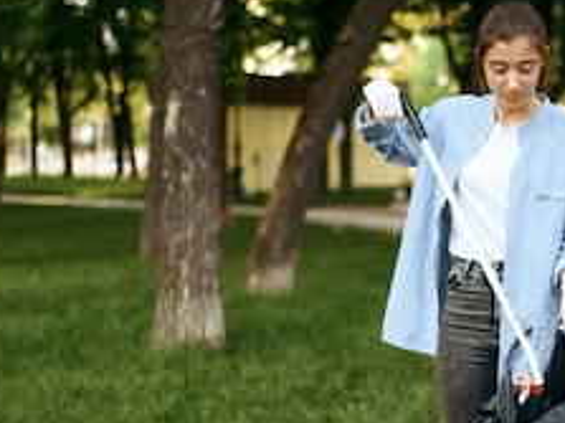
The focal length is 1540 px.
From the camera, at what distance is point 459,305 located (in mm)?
4362

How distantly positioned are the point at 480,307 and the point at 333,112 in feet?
34.7

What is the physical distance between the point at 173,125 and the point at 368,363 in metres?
2.33

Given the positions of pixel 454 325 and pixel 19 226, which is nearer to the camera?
pixel 454 325

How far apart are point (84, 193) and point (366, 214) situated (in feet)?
50.5

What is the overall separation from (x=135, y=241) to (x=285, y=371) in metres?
13.9

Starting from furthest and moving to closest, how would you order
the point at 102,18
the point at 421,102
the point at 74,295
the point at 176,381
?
1. the point at 421,102
2. the point at 102,18
3. the point at 74,295
4. the point at 176,381

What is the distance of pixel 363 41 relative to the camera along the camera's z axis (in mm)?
14560

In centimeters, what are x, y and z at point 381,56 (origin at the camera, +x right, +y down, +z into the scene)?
(271, -422, 4265)

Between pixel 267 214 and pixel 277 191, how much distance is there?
246mm

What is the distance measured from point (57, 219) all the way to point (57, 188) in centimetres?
2134

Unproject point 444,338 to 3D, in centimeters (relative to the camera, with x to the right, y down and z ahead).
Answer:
(46, 36, 441)

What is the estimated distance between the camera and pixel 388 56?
47575mm

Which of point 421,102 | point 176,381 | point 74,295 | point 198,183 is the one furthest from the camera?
point 421,102

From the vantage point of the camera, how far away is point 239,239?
23.6 metres

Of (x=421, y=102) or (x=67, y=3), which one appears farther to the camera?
(x=421, y=102)

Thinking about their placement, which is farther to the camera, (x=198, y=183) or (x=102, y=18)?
(x=102, y=18)

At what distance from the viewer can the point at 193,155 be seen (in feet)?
36.0

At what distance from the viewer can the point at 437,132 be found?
4419 mm

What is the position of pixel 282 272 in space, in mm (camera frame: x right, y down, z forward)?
(1, 587, 15000)

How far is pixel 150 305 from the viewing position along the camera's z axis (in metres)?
13.5

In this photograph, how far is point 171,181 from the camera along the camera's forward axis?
1104 cm

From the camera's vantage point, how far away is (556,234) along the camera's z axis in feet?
13.8
